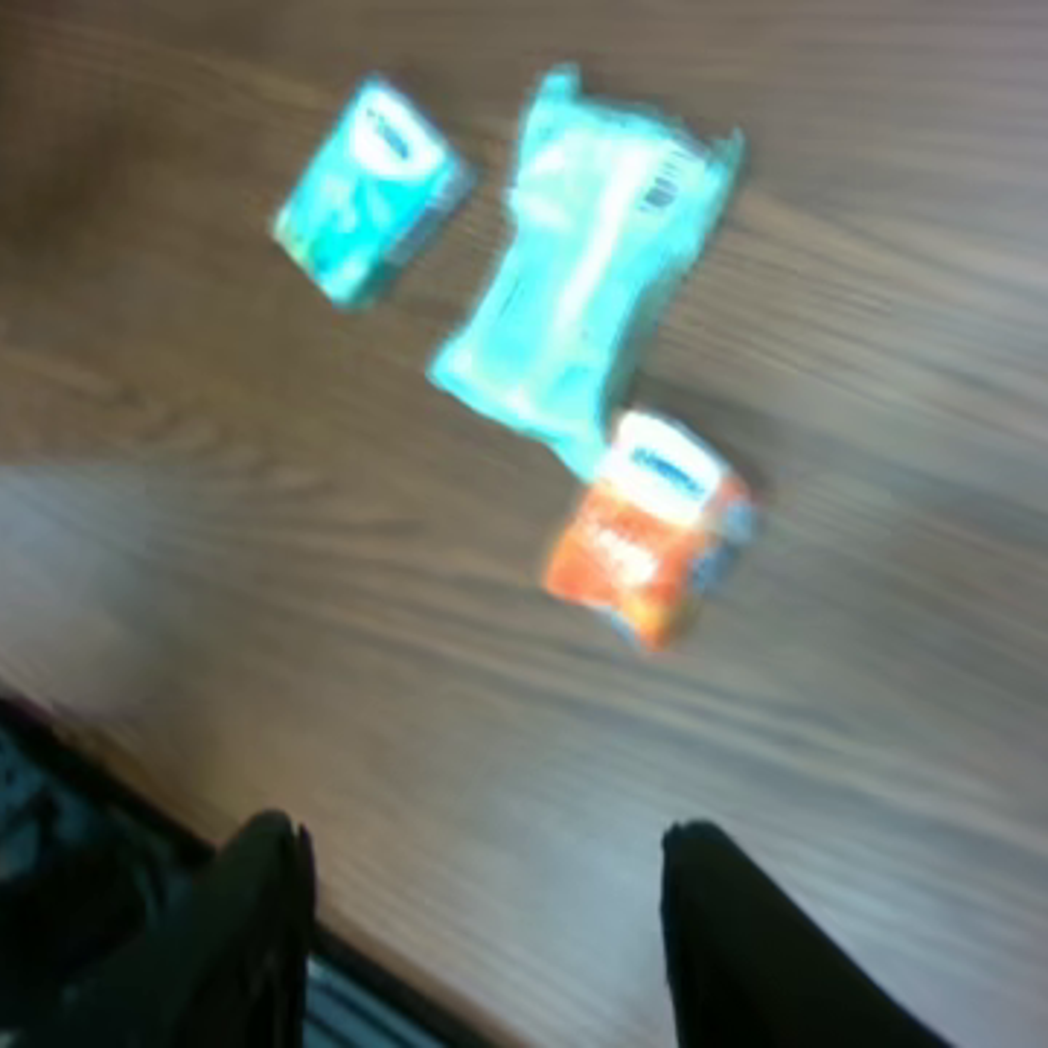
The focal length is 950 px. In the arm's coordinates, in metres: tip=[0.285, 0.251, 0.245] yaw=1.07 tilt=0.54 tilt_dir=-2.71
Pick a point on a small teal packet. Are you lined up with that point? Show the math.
Small teal packet: at (385, 184)
Where the gripper would land: (837, 548)
Offset right in the image ≈ -0.166 m
Offset up in the image ≈ 0.130 m
Image right, in the arm's axes = (cos(yaw), sin(yaw)) = (cos(1.07), sin(1.07)) = (0.480, 0.877)
Image up, in the arm's axes = (-sin(yaw), cos(yaw)) = (-0.877, 0.480)
Move = offset right · image right + offset up · image up = -0.166 · (0.480, 0.877) + 0.130 · (-0.877, 0.480) = (-0.194, -0.083) m
New position = tip + move = (0.285, 0.251) + (-0.194, -0.083) = (0.091, 0.168) m
Distance to move = √((-0.194)² + (-0.083)²) = 0.211 m
Lined up (within 0.02 m)? 0.211 ≥ 0.02, so no
